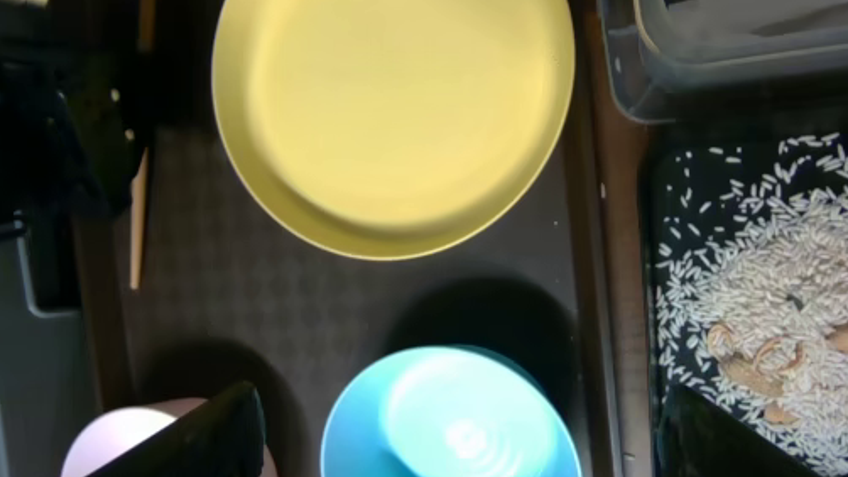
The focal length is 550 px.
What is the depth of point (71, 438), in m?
0.322
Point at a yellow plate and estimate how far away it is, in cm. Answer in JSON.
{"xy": [394, 58], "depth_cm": 28.1}
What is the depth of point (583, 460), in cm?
27.3
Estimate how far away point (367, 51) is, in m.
0.284
